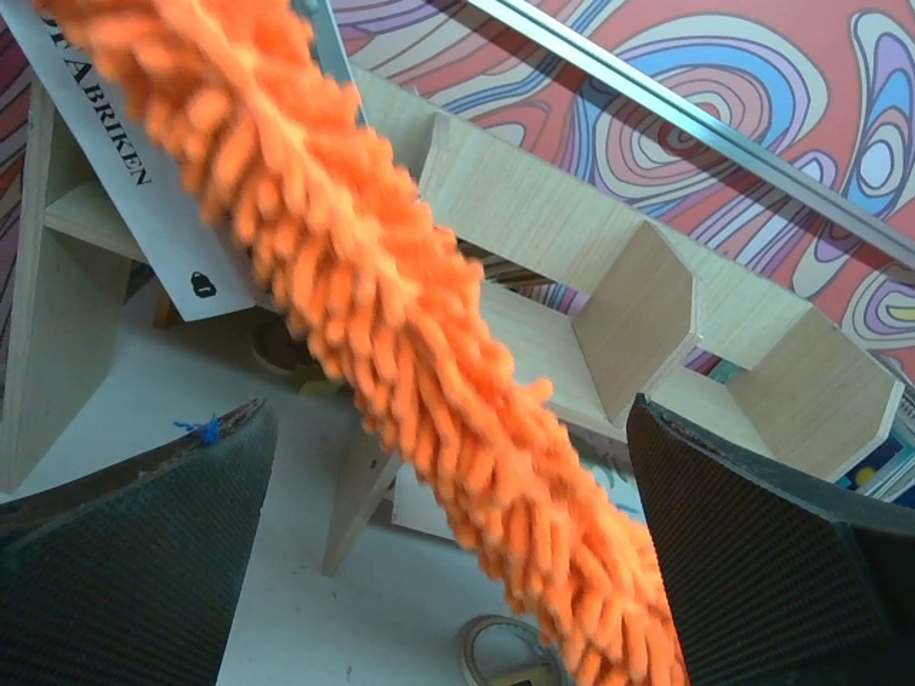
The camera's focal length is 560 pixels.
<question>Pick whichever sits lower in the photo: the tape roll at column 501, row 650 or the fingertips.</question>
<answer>the tape roll at column 501, row 650</answer>
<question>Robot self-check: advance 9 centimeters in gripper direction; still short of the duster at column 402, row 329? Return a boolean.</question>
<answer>false</answer>
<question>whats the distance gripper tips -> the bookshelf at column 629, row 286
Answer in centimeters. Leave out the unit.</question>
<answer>32.6</answer>
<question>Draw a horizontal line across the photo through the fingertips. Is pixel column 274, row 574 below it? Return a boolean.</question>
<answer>true</answer>
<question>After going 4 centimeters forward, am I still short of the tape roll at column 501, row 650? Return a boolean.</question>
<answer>false</answer>
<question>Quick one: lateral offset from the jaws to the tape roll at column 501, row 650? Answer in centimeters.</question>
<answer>right by 4.1</answer>
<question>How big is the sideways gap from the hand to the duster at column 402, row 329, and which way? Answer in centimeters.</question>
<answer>left by 1.6</answer>
